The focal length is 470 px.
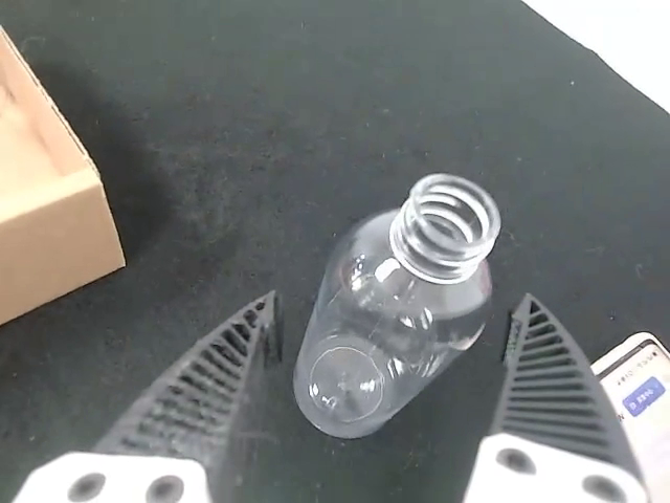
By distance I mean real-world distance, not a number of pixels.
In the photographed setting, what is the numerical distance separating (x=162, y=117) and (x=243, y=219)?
0.074m

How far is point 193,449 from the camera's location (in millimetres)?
84

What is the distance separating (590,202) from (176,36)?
0.250 meters

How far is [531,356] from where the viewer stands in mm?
103

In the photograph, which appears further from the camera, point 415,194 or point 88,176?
point 88,176

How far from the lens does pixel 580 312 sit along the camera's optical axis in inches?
8.55

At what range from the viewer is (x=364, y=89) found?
0.916 feet

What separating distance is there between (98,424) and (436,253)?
133 millimetres

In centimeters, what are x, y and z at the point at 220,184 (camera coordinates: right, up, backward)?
(-5.1, 2.9, -22.4)

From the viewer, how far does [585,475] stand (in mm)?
74

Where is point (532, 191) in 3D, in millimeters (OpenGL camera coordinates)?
(108, 30, -255)

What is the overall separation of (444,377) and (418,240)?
11.6 centimetres

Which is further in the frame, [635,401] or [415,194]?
[635,401]

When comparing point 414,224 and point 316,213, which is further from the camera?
point 316,213

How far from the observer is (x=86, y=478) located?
0.246 ft

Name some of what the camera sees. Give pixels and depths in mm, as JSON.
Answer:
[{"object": "card", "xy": [633, 383], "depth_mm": 201}, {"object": "box wall", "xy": [42, 210], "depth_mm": 147}, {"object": "open bottle", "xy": [419, 272], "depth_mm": 97}]

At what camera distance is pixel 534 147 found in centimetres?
27.4

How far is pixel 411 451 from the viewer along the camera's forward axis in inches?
6.81
